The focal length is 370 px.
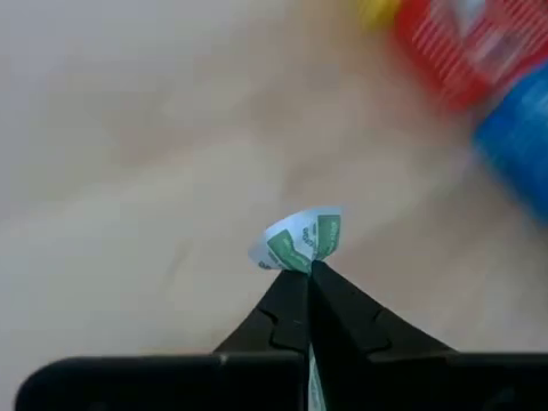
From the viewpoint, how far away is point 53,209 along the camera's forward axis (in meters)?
0.178

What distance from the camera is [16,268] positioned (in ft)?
0.533

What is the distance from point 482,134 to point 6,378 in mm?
343

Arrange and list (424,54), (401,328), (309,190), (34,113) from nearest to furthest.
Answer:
(401,328)
(34,113)
(309,190)
(424,54)

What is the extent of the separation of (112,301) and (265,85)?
0.566ft

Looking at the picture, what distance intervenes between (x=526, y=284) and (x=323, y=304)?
0.853 feet

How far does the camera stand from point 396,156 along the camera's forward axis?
0.910 feet

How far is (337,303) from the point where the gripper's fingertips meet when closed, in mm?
33

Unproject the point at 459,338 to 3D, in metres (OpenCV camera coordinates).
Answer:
(0.116, 0.083, 0.230)

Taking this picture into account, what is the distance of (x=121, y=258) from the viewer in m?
0.180

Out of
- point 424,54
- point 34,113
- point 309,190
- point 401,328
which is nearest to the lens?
point 401,328

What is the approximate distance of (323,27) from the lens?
31.1cm

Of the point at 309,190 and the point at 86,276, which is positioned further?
the point at 309,190

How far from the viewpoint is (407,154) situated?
11.13 inches

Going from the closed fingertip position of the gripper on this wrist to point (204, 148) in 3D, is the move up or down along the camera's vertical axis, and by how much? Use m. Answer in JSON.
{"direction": "up", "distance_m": 0.054}

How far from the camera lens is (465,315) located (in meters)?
0.239

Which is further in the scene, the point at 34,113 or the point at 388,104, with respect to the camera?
the point at 388,104

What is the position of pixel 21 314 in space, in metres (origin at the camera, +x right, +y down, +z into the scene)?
(-0.109, 0.047, 0.156)

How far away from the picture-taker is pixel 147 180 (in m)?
0.201

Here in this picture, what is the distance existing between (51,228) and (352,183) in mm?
179

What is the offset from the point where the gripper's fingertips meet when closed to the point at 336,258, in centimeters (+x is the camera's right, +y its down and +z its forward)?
(2.9, 1.2, 11.3)

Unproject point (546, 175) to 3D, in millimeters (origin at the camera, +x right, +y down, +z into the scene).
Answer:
(200, -22, 273)

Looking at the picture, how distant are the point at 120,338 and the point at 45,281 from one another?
43mm

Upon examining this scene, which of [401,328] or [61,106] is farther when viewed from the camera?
[61,106]

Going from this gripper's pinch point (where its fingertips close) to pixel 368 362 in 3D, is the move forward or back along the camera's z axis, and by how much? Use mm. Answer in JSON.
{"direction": "back", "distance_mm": 53}

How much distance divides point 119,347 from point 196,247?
0.060 metres

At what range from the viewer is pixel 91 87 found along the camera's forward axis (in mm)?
212
